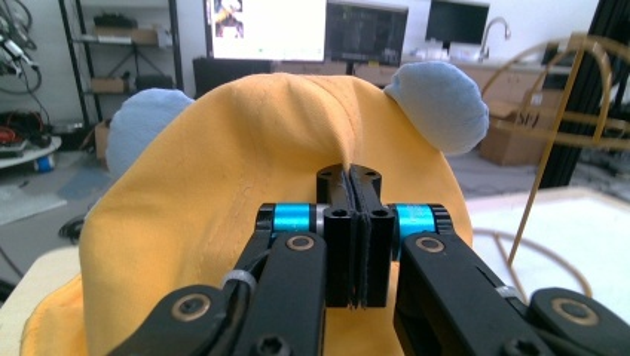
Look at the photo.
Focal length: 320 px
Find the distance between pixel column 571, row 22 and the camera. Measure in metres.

3.38m

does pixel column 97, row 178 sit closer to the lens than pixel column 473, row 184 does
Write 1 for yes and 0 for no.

1

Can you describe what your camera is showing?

My black gripper with blue-green accents is pinching a soft yellow fabric item that has a rounded light blue piece on each side. Behind it is a cluttered room with monitors, a metal shelf, cardboard boxes and a sink tap. A tan, curved wire-like frame stands on the right.

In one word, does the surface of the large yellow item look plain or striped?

Plain

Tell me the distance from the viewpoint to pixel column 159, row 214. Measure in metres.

0.13m

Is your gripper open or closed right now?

Closed, pinching yellow fabric

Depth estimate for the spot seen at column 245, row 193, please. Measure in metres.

0.13m

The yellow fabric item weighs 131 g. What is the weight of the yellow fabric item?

The yellow fabric item weighs 131 g.

